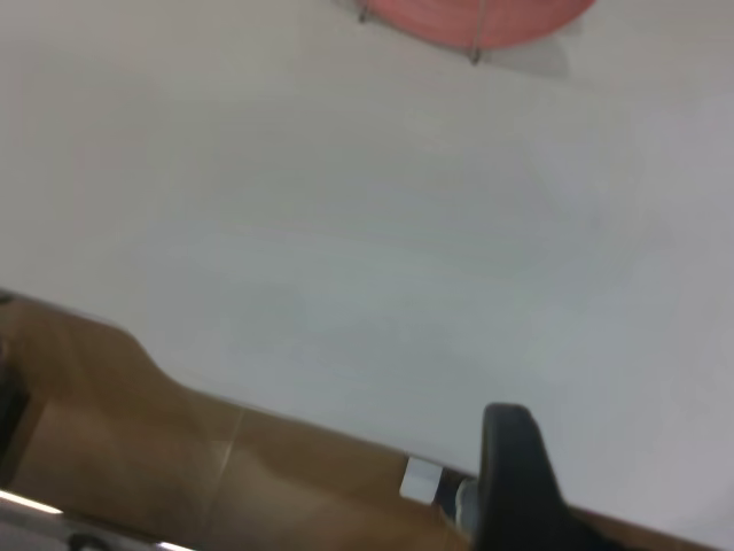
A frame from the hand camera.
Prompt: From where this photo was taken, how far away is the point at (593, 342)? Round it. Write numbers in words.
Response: seventeen inches

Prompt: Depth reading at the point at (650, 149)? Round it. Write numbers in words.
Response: nineteen inches

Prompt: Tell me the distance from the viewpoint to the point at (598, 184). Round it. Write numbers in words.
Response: nineteen inches

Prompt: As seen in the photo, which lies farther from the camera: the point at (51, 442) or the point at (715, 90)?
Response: the point at (51, 442)

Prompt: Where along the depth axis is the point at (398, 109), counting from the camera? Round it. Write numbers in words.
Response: nineteen inches

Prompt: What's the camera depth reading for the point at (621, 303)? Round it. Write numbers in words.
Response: eighteen inches

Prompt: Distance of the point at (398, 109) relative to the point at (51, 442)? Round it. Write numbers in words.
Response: thirty-eight inches

